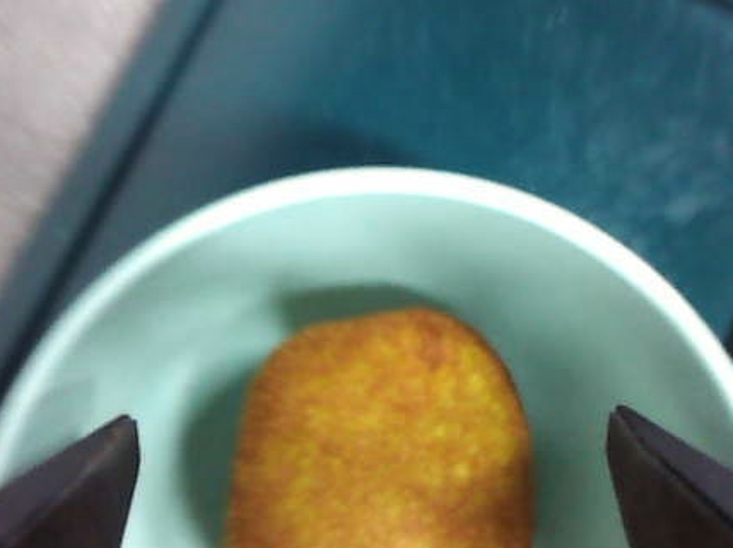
Query: how far do I still have to push forward to be even with the bowl at 164,340
Use mm. A rough figure will do.
Result: 30 millimetres
Query: vertical gripper-frame offset to the bowl at 164,340 in mm? A rough figure will do.
Result: up by 1 millimetre
Query: Relative to the gripper's current aim, how far over and up or down is the black tray at 419,2 in mm? A rough figure will do.
Result: right by 9 millimetres, up by 61 millimetres
Query: With 200 millimetres more along my pointing direction, would I still be short of the black tray at 419,2? Reply YES or NO.
Result: NO
Query: Say whether the arm needs to shift left or right to align with the bowl at 164,340.
Result: left
